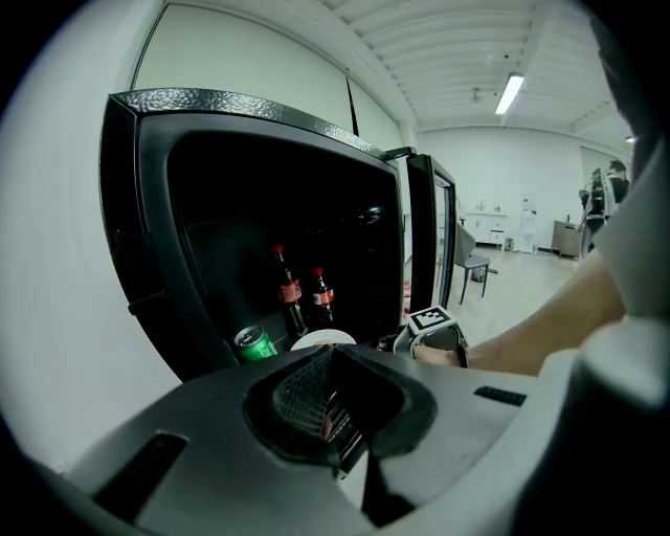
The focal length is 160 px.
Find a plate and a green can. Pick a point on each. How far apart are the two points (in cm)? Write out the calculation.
Plate: at (322, 338), depth ≈ 38.2 cm
Green can: at (251, 342), depth ≈ 24.9 cm
Gap across the image ≈ 12.7 cm
Depth gap = 38.2 − 24.9 = 13.3 cm
Total distance = √(gap across the image² + depth gap²) = √(12.7² + 13.3²) = 18.4 cm
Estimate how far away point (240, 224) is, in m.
0.358
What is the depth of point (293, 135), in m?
0.102
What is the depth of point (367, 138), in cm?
150.2
